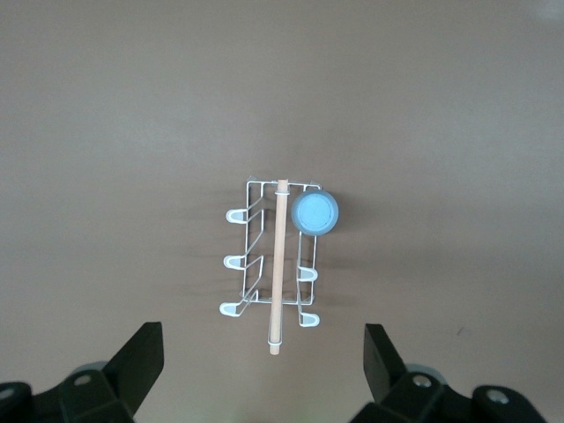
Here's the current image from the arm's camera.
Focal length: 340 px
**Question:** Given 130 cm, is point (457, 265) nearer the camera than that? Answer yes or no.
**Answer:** yes

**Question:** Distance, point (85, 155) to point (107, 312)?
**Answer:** approx. 30.4 cm

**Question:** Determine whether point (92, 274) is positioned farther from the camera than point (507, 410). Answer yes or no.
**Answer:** yes

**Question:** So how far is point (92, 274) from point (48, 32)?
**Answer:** approx. 44.0 cm

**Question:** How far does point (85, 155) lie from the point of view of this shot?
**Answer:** approx. 62.2 cm

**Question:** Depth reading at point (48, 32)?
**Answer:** approx. 59.0 cm

